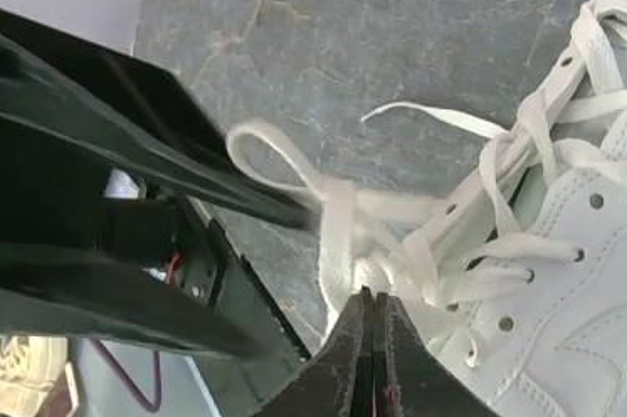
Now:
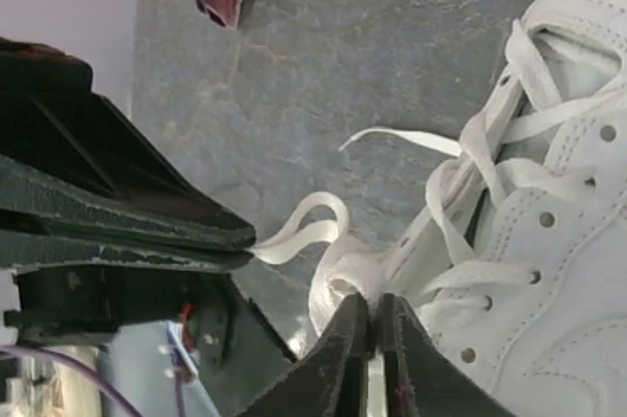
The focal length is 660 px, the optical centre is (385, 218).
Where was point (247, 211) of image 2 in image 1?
[253, 168]
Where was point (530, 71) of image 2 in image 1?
[596, 55]
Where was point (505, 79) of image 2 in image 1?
[567, 60]
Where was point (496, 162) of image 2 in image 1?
[553, 140]
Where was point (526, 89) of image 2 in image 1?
[590, 72]
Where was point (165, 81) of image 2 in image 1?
[174, 28]
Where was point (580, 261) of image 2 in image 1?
[623, 245]
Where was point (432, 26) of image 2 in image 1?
[471, 3]
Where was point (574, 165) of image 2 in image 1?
out of view
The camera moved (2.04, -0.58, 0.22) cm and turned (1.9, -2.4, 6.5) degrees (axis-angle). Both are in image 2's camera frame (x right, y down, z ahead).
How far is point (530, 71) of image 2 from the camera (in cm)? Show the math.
Same point in image 1: (596, 55)
Lens distortion: small
Corrected for the turn = (596, 55) rotated by (-1.9, 2.4, -6.5) degrees = (606, 51)
Parallax in x = 606 − 530 = 76 px
Pixels from centre = 606 − 385 = 221 px
Depth = (focal length × move right − pixels from centre × move ahead) / parallax = (660 × 2.04 − 221 × 0.22) / 76 = (1346.4 − 48.62) / 76 = 1297.78 / 76 = 17.1 cm
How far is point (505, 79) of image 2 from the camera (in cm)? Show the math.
Same point in image 1: (567, 60)
Lens distortion: small
Corrected for the turn = (567, 60) rotated by (-1.9, 2.4, -6.5) degrees = (577, 60)
Parallax in x = 577 − 505 = 72 px
Pixels from centre = 577 − 385 = 192 px
Depth = (focal length × move right − pixels from centre × move ahead) / parallax = (660 × 2.04 − 192 × 0.22) / 72 = (1346.4 − 42.24) / 72 = 1304.16 / 72 = 18.1 cm
